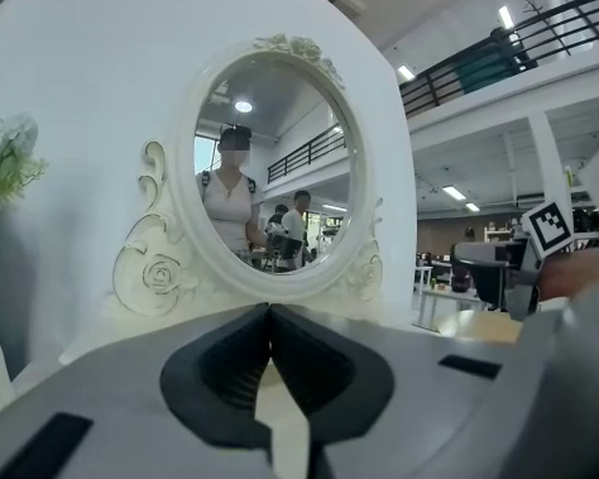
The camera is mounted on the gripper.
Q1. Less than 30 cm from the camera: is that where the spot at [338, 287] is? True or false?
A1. False.

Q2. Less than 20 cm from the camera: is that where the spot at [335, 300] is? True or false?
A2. False.

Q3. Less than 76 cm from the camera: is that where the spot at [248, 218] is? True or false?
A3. True.

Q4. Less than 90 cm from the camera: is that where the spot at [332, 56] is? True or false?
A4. True.

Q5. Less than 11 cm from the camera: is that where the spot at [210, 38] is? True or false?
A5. False.

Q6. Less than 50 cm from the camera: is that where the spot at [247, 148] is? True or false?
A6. True.

